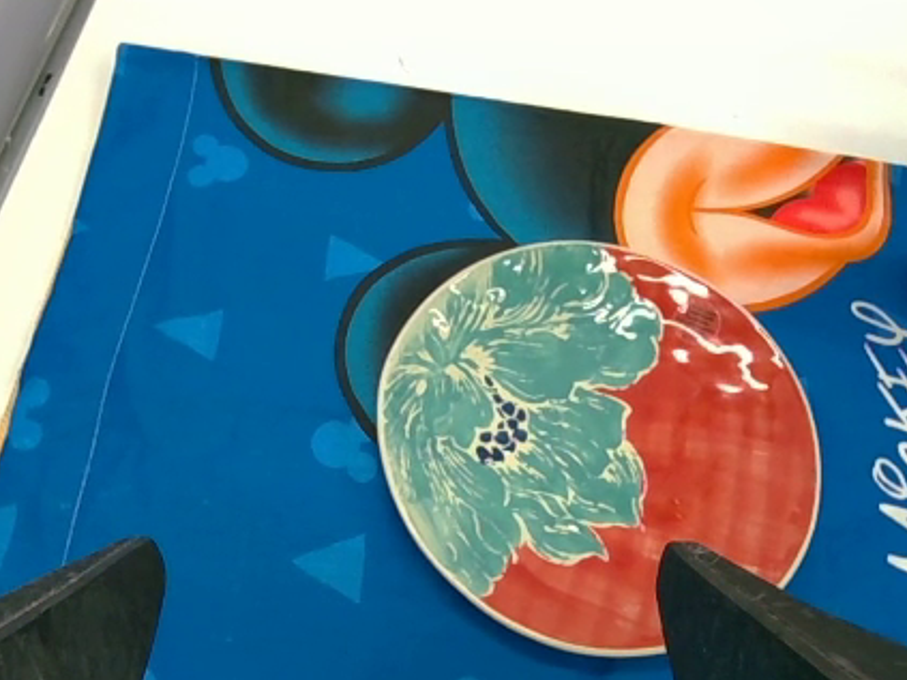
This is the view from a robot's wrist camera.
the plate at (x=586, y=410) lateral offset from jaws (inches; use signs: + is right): 3.0
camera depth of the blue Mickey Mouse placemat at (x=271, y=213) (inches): 18.0
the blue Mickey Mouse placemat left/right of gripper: left
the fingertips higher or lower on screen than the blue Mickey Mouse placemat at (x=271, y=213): lower
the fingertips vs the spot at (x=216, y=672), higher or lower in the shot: higher
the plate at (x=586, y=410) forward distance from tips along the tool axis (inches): 8.1
